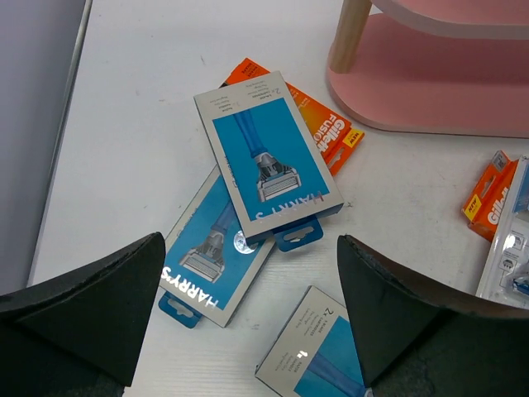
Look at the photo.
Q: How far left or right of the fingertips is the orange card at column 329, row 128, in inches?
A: My estimate is 3.4 inches to the right.
